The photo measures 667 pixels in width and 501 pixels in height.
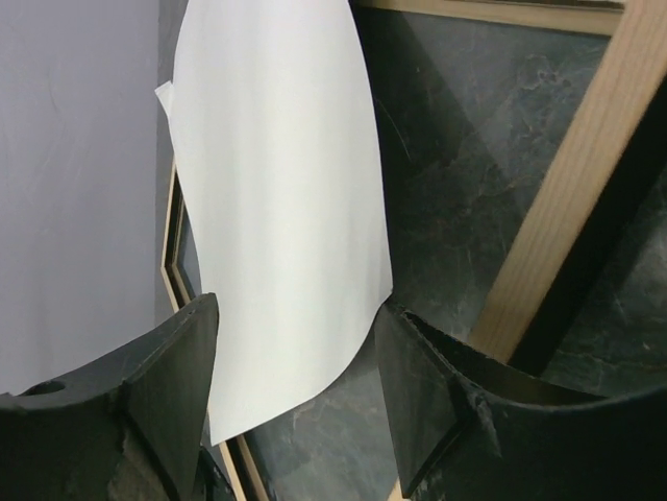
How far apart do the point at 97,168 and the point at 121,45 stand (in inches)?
8.09

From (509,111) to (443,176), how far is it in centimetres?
3.4

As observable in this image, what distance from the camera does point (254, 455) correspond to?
12.78 inches

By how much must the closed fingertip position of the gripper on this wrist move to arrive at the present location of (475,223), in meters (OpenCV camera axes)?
(0.063, -0.027, 0.015)

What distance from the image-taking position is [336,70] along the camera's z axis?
0.649 ft

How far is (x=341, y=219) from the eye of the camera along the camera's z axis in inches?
8.04

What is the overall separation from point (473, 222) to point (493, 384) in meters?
0.10

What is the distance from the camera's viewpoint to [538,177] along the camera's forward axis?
144 millimetres

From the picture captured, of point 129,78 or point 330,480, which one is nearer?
point 330,480

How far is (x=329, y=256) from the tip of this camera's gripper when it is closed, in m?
0.07

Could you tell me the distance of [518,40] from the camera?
149 millimetres

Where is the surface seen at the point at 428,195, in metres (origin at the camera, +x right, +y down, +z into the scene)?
(0.038, -0.022, 0.184)

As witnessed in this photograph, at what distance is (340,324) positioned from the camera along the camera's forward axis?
0.21 metres

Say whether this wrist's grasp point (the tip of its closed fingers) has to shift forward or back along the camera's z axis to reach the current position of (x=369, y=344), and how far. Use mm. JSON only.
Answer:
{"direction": "forward", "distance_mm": 63}

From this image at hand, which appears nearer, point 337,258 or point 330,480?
point 337,258

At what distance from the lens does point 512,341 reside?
0.420 feet

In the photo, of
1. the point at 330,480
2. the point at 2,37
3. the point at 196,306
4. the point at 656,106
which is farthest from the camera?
the point at 2,37

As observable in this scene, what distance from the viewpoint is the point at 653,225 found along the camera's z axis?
0.386 feet

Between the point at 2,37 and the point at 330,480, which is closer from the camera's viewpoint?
the point at 330,480

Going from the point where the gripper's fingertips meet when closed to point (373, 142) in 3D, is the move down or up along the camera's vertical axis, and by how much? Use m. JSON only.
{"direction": "up", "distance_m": 0.061}

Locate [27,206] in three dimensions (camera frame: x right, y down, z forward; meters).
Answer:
(-0.470, -0.068, 0.655)

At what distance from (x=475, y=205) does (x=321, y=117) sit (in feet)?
0.27

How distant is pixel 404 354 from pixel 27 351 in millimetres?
761

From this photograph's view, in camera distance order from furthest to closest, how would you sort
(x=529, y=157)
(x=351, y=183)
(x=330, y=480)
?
(x=330, y=480) > (x=351, y=183) > (x=529, y=157)

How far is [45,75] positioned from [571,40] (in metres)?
0.76

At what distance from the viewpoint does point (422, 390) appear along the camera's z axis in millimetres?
91

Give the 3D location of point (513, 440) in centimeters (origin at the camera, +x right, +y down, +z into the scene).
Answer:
(2.1, 2.2, 5.5)
